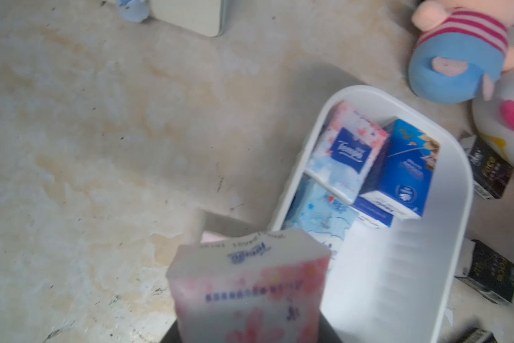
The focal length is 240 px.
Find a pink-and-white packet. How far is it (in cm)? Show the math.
Position in the image: (248, 301)
Edges: (175, 312), (319, 312)
Span in the image = 319 - 175 = 144 px
True span ≈ 4.1 cm
Depth = focal length * true span / span in the image = 240 * 4.1 / 144 = 6.8 cm
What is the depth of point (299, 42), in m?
0.28
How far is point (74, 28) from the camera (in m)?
0.23
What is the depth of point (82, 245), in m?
0.21
